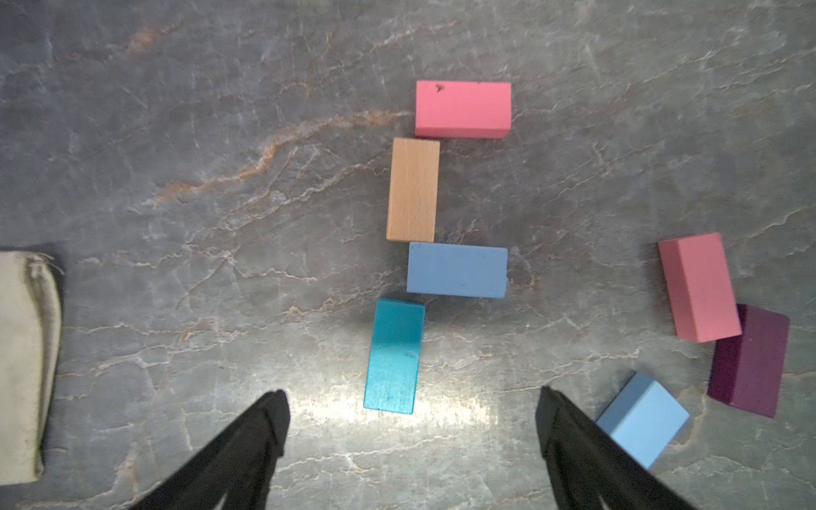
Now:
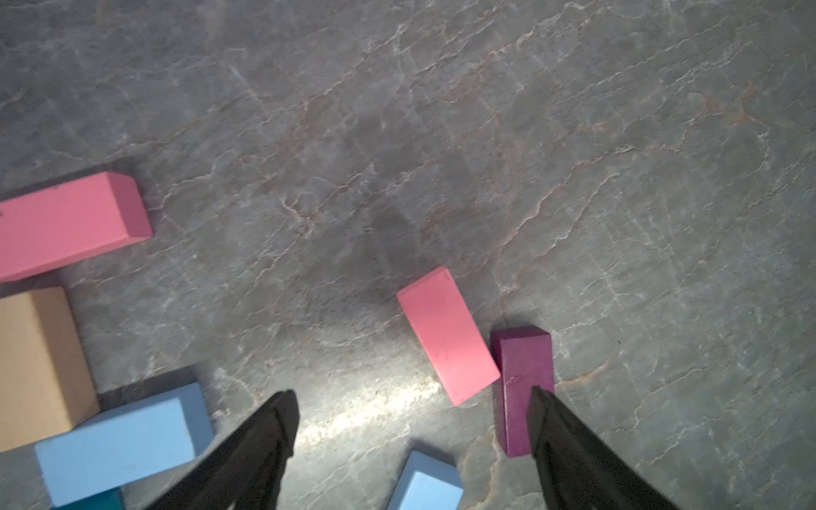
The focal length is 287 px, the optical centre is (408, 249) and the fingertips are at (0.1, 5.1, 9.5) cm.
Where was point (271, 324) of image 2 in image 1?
[560, 229]
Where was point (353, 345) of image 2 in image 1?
[613, 269]
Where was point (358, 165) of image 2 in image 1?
[653, 138]
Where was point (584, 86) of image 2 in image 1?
out of view
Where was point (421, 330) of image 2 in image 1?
[689, 271]
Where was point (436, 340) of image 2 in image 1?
[699, 287]
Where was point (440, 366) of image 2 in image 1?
[698, 308]
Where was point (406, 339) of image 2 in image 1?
[654, 280]
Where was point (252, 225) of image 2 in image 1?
[568, 154]
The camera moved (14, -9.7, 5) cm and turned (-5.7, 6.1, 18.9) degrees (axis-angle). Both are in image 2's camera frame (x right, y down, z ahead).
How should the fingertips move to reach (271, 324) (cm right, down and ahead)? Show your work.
Match in image 1: (560, 229)
Lens distortion: small
With the camera's turn undone = (560, 229) rotated by (5.7, -6.1, -18.9) degrees = (507, 160)
Shift in x = 507 − 271 = 236 px
Pixels from centre = 507 − 408 = 99 px
Depth = (focal length × move right − pixels from centre × move ahead) ÷ shift = (287 × 14 − 99 × 5) ÷ 236 = (4018 − 495) ÷ 236 = 3523 ÷ 236 = 14.9 cm
Right of the camera ≈ -7.1 cm
Down from the camera ≈ 3.6 cm
Offset = (right, down, depth) − fingertips = (-7.1, 3.6, 14.9) − (0.1, 5.1, 9.5) = (-7.2, -1.5, 5.4) cm
Would the fingertips close on that exact spot? no
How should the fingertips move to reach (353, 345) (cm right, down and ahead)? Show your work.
Match in image 1: (613, 269)
Lens distortion: small
With the camera's turn undone = (613, 269) rotated by (5.7, -6.1, -18.9) degrees = (563, 182)
Shift in x = 563 − 353 = 210 px
Pixels from centre = 563 − 408 = 155 px
Depth = (focal length × move right − pixels from centre × move ahead) ÷ shift = (287 × 14 − 155 × 5) ÷ 210 = (4018 − 775) ÷ 210 = 3243 ÷ 210 = 15.4 cm
Right of the camera ≈ -3.0 cm
Down from the camera ≈ 4.8 cm
Offset = (right, down, depth) − fingertips = (-3.0, 4.8, 15.4) − (0.1, 5.1, 9.5) = (-3.1, -0.3, 5.9) cm
Would the fingertips close on that exact spot? no
